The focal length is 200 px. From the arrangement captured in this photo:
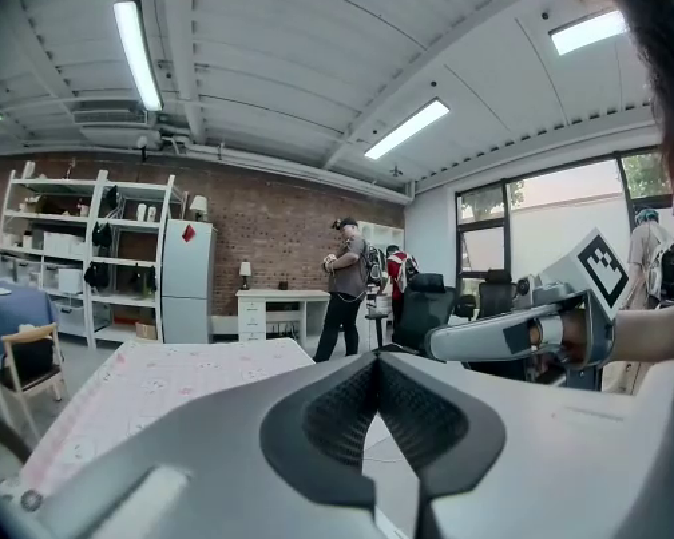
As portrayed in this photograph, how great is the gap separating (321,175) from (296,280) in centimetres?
160.2

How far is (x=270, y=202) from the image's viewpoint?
289.0cm

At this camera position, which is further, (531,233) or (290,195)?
(290,195)

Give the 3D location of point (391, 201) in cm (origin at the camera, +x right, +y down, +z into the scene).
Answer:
(99.8, -129.2, 354.4)

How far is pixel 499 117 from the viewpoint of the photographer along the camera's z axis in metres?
1.358

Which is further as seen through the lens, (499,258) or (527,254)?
(499,258)

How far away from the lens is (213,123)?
211.9 centimetres

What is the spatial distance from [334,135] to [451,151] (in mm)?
1629

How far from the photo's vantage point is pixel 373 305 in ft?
9.020

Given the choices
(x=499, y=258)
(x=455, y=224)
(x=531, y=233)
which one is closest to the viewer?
(x=531, y=233)

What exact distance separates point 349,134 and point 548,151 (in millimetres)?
2456

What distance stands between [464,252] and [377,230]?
151.0 cm

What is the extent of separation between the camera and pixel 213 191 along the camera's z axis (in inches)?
100.99

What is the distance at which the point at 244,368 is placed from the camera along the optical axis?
0.650 meters

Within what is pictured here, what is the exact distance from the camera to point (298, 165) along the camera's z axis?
2.622m

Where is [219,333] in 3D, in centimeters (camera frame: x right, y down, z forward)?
(-161.6, 88.0, 260.4)

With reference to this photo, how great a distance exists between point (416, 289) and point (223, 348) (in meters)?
1.509

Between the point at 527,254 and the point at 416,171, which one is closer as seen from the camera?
the point at 527,254

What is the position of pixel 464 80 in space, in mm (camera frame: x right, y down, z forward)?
(1050, -1673, 1101)

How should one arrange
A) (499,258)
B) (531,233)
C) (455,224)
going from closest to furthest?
1. (531,233)
2. (499,258)
3. (455,224)

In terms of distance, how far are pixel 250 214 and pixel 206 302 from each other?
1354 mm

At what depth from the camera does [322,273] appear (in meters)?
3.251

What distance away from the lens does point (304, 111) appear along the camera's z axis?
1.932 m
